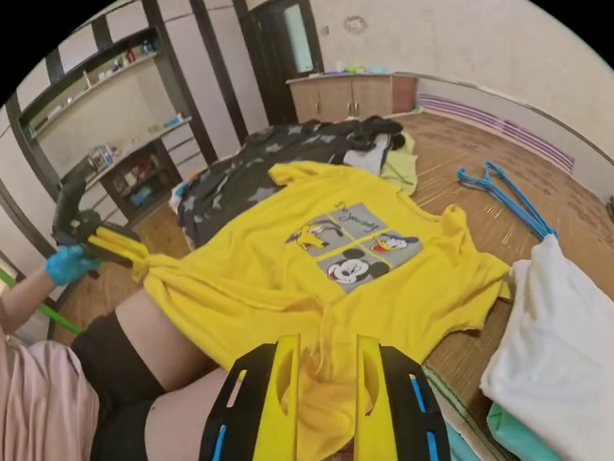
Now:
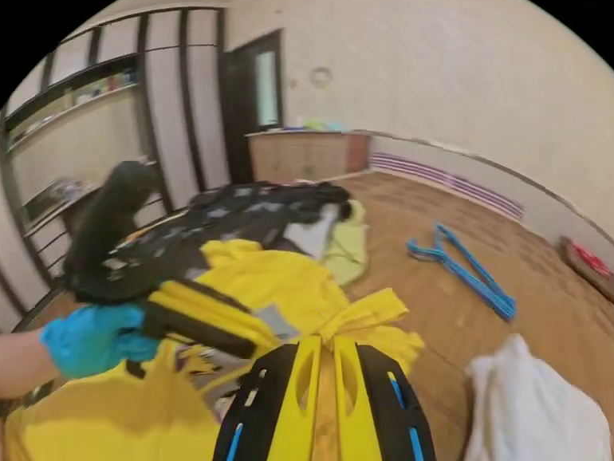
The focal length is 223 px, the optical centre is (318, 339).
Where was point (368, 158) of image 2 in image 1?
[415, 99]
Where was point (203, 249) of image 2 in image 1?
[271, 171]
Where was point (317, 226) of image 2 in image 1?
[372, 153]
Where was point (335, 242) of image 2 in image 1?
[388, 166]
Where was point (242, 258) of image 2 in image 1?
[307, 175]
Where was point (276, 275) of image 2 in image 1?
[339, 188]
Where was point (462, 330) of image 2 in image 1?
[506, 246]
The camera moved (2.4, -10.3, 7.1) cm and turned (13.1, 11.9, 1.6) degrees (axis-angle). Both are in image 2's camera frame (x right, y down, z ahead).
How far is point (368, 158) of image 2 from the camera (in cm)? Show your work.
In image 1: (415, 99)
Lens distortion: too large to triangulate
Depth ≈ 156.1 cm
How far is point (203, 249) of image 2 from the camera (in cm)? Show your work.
In image 1: (271, 171)
Lens distortion: too large to triangulate
Depth ≈ 43.1 cm
